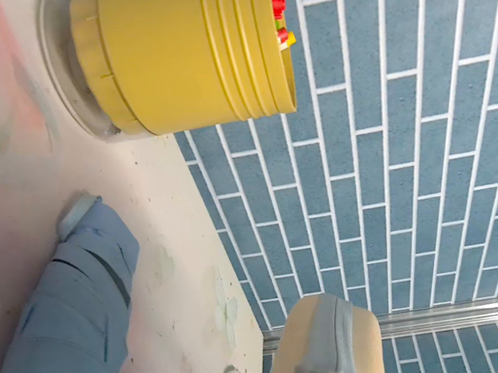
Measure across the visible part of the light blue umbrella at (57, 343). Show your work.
Physical size: about 5.8 cm
Edges: (15, 329), (122, 366)
Apparent size = sqrt((122 - 15)^2 + (366 - 329)^2) = 113 px
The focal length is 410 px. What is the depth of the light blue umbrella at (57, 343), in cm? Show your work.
Depth = focal length * physical size / apparent size = 410 * 5.8 / 113 = 21.0 cm
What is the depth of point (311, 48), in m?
0.456
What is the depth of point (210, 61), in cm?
26.7
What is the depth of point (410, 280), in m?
0.763
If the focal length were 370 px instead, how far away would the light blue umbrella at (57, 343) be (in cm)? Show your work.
Depth = focal length * physical size / apparent size = 370 * 5.8 / 113 = 19.0 cm
